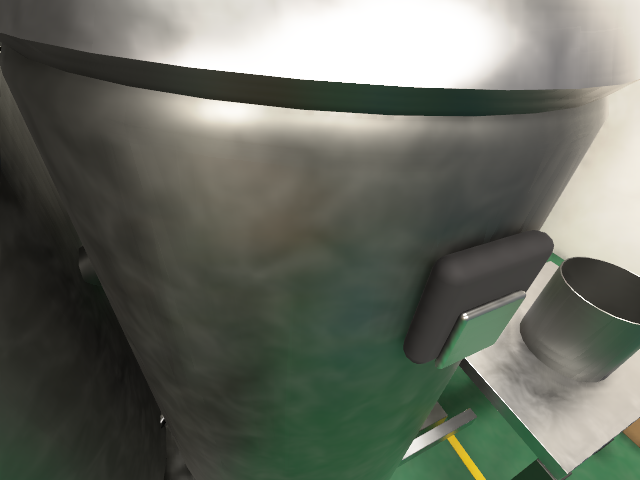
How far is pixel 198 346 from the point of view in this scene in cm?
34.4

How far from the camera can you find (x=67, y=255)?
0.45m

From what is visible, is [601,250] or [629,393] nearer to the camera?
[629,393]

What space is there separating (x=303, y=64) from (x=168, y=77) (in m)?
0.08

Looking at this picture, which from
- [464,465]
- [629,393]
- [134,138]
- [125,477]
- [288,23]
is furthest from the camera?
[464,465]

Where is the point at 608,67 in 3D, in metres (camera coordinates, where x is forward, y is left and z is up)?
(0.214, -0.188, 0.113)

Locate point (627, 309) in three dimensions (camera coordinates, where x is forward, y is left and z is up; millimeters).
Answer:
(827, -777, -176)

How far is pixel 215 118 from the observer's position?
0.19m

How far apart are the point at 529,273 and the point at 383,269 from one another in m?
0.14

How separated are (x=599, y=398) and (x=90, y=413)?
104.7 cm

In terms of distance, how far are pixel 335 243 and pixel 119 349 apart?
1.852ft

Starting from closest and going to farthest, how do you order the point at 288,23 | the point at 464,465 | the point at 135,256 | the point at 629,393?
the point at 288,23, the point at 135,256, the point at 629,393, the point at 464,465

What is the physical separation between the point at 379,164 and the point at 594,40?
0.499 feet

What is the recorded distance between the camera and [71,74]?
216 mm

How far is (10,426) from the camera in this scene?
0.35 m

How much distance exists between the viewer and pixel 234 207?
0.22 m

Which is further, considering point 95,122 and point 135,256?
point 135,256

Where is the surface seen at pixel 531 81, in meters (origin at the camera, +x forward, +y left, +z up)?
(0.186, -0.120, 0.090)

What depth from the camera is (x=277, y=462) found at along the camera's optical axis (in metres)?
0.50

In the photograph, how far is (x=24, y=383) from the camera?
359mm

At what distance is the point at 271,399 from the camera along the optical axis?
383 millimetres

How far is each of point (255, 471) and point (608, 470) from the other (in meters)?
1.28

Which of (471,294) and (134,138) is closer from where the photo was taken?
(134,138)
